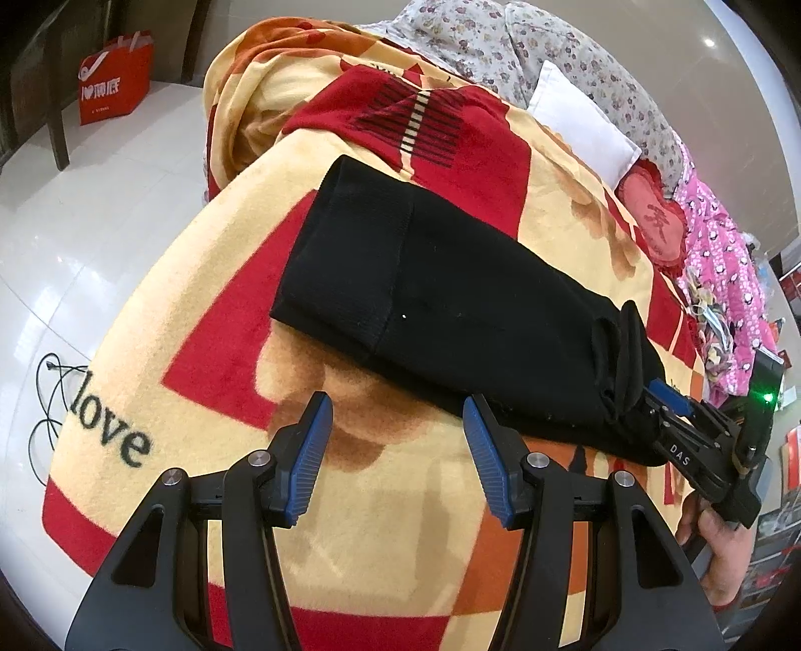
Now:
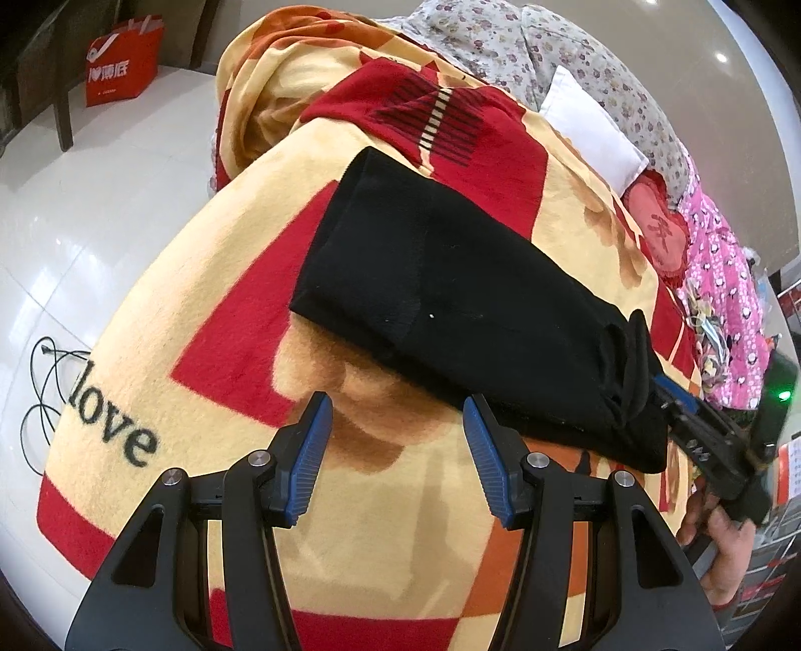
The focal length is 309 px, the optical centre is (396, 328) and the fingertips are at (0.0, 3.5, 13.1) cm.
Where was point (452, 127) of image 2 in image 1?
[432, 129]
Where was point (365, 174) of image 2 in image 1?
[341, 182]
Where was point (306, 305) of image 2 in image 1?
[285, 312]
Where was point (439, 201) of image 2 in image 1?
[417, 204]
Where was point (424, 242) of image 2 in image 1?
[402, 245]
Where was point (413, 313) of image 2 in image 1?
[385, 316]
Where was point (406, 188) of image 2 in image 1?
[384, 194]
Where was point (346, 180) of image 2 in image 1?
[324, 189]
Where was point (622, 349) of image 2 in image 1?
[614, 343]
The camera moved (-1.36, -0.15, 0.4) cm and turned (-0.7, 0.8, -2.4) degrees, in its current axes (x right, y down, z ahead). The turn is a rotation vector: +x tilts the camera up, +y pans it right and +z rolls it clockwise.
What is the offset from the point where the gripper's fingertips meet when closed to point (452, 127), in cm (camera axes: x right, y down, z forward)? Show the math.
Match in image 1: (432, 129)
Lens distortion: too large to triangulate
Depth by eye ≈ 25.3 cm
Right of the camera ≈ 5.4 cm
Down from the camera ≈ -19.7 cm
Offset = (right, down, depth) − fingertips = (5.4, -19.7, 25.3) − (0.0, 3.5, 13.1) = (5.4, -23.2, 12.2) cm
If I closed now, would that point be between the fingertips? no
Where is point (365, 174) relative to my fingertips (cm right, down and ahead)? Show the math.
Match in image 1: (341, 182)
Lens distortion: too large to triangulate
Depth by eye ≈ 16.6 cm
Right of the camera ≈ -1.8 cm
Down from the camera ≈ -9.1 cm
Offset = (right, down, depth) − fingertips = (-1.8, -9.1, 16.6) − (0.0, 3.5, 13.1) = (-1.8, -12.6, 3.5) cm
If I closed now, would that point be between the fingertips? no
